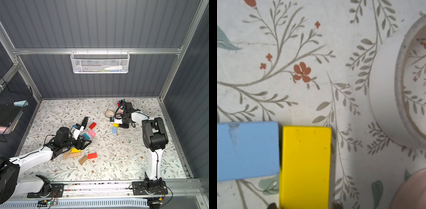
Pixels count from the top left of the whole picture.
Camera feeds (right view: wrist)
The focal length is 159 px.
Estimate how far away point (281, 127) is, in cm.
10.6
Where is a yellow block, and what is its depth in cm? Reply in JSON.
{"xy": [306, 178], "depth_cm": 9.6}
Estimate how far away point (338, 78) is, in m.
0.12
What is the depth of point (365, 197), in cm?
12.5
